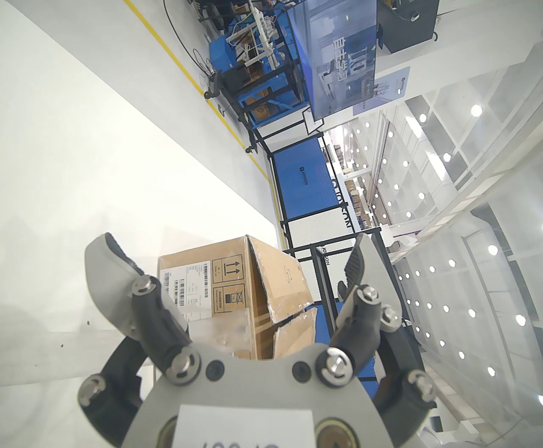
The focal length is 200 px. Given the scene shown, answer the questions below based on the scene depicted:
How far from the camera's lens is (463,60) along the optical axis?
266.3 centimetres

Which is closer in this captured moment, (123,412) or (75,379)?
(123,412)

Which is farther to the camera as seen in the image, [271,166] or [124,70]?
[271,166]

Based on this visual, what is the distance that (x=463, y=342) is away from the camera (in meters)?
4.218

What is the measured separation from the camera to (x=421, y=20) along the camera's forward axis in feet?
7.837

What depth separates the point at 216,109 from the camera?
2375 mm

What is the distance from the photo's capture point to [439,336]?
4.799 m

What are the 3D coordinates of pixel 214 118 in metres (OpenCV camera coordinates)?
(-0.500, -1.229, 2.248)

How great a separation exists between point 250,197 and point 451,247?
4.927 m

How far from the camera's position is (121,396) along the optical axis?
0.066 metres

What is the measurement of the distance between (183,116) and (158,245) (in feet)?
5.667

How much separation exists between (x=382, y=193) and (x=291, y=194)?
10.669ft

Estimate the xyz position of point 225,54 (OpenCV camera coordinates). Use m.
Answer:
(-0.447, -2.276, 2.573)

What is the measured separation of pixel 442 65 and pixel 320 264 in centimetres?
391.4

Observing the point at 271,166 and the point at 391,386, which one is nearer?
the point at 391,386

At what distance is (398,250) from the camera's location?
5.173m

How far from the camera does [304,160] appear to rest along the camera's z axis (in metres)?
3.782

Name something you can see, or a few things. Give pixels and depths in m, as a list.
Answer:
- blue panel [303, 182]: 3.679 m
- white table [85, 170]: 0.256 m
- white label [187, 285]: 0.284 m
- cardboard box [255, 289]: 0.257 m
